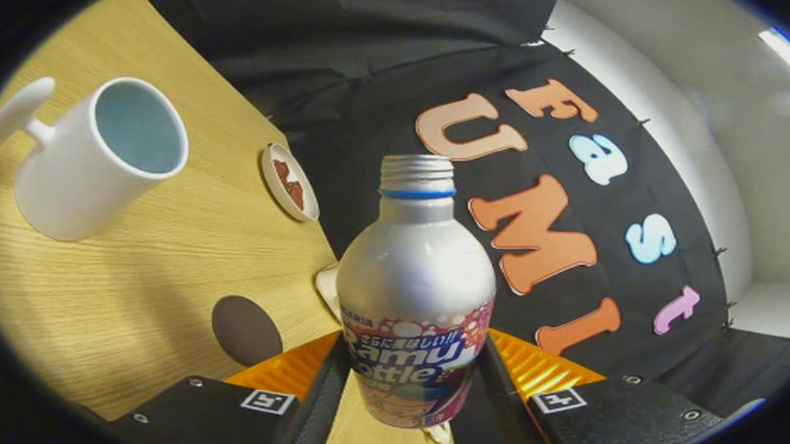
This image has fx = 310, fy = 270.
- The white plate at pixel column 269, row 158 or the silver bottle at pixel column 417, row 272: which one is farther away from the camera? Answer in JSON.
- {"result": "white plate"}
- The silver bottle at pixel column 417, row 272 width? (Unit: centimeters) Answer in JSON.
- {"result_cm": 5.8}
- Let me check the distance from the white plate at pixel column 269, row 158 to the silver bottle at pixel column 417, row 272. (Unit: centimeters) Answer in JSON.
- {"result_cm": 44.4}
